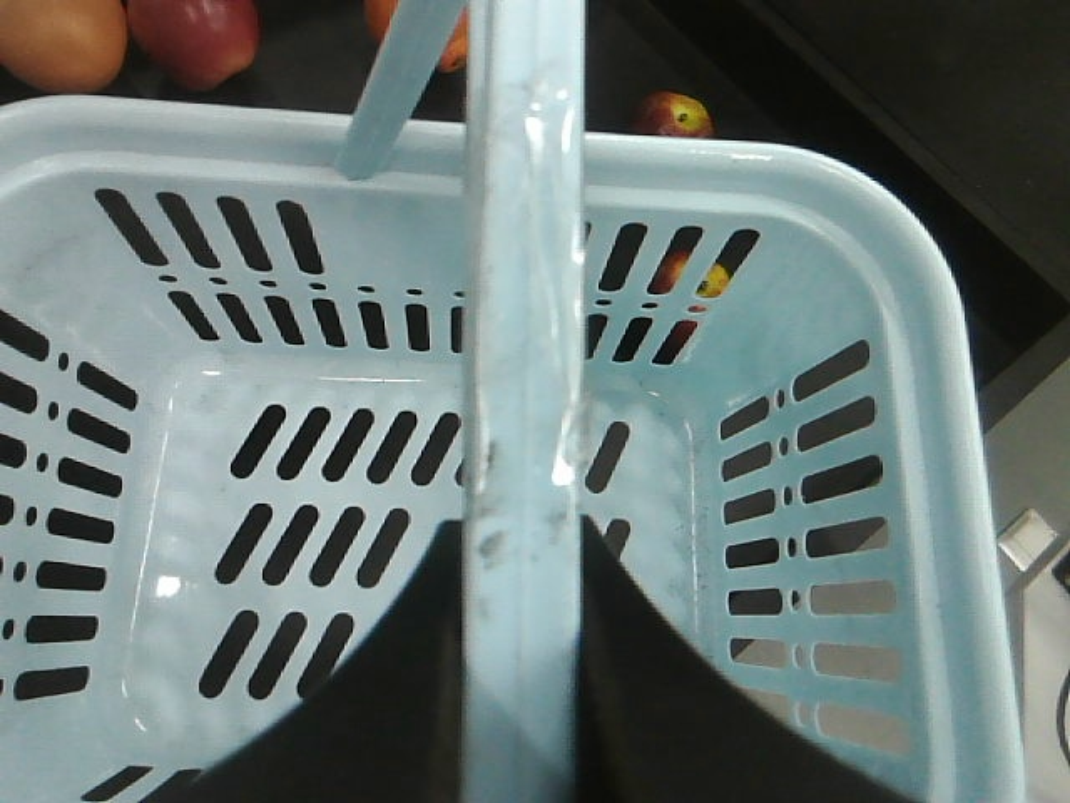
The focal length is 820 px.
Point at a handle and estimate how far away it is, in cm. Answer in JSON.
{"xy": [422, 25], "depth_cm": 16.6}
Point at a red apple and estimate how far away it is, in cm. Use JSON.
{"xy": [203, 40], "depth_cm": 61.6}
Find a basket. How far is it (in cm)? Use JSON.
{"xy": [231, 318], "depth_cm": 31.5}
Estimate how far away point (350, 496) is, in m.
0.329
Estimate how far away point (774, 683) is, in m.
0.269
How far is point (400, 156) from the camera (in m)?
0.222
